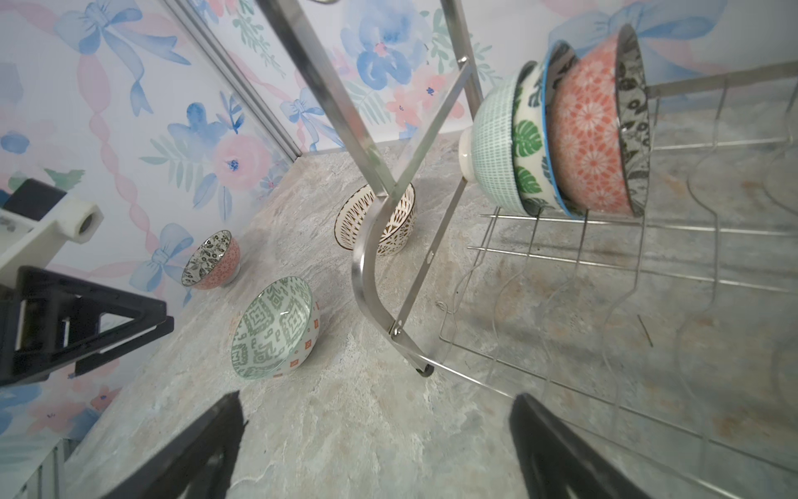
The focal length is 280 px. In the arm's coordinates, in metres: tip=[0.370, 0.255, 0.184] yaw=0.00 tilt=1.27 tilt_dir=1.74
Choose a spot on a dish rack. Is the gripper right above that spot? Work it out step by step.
Dish rack: pixel (630, 411)
Going straight down, the gripper lands at: (483, 473)
Error right in the image ≈ 0.105 m
Error up in the image ≈ 0.025 m
Image right, in the arm's axes = (cos(yaw), sin(yaw)) = (cos(0.00), sin(0.00)) = (1.000, 0.000)
Image up, in the arm's axes = (-sin(yaw), cos(yaw)) = (0.000, 1.000)
Move = error right × image right + error up × image up = 0.105 × (1.000, 0.000) + 0.025 × (0.000, 1.000) = (0.105, 0.025) m
New position = tip + move = (0.370, 0.255) + (0.105, 0.025) = (0.475, 0.280) m
Length of the move = √(0.105² + 0.025²) = 0.108 m
Lined up (within 0.02 m)? 0.108 ≥ 0.02, so no
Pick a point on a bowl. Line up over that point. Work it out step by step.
Bowl: pixel (275, 337)
Going straight down, the gripper lands at: (483, 473)
Error right in the image ≈ -0.230 m
Error up in the image ≈ 0.149 m
Image right, in the arm's axes = (cos(yaw), sin(yaw)) = (cos(0.00), sin(0.00)) = (1.000, 0.000)
Image up, in the arm's axes = (-sin(yaw), cos(yaw)) = (0.000, 1.000)
Move = error right × image right + error up × image up = -0.230 × (1.000, 0.000) + 0.149 × (0.000, 1.000) = (-0.230, 0.149) m
New position = tip + move = (0.370, 0.255) + (-0.230, 0.149) = (0.140, 0.404) m
Length of the move = √((-0.230)² + 0.149²) = 0.274 m
Lined up already (within 0.02 m)? 0.274 ≥ 0.02, so no
